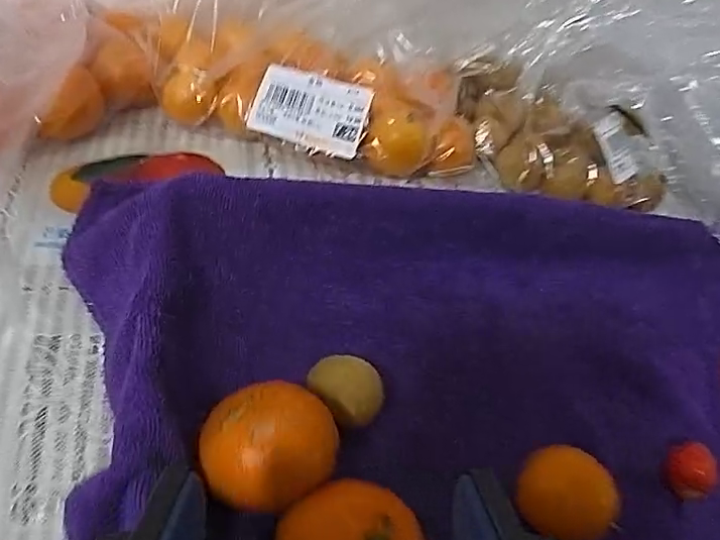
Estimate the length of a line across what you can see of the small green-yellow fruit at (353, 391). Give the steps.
Real size: about 2.6 cm
Opposite edges: (324, 357), (375, 416)
Size in pixels = sqrt((375 - 324)^2 + (416 - 357)^2) = 78 px
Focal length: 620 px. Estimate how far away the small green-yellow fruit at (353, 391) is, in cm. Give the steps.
Depth = focal length * real size / size in pixels = 620 * 2.6 / 78 = 20.7 cm
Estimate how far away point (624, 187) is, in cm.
31.4
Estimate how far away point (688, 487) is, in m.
0.208
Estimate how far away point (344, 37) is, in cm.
30.2
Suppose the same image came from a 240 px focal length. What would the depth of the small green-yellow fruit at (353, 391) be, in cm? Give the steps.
Depth = focal length * real size / size in pixels = 240 * 2.6 / 78 = 8.0 cm
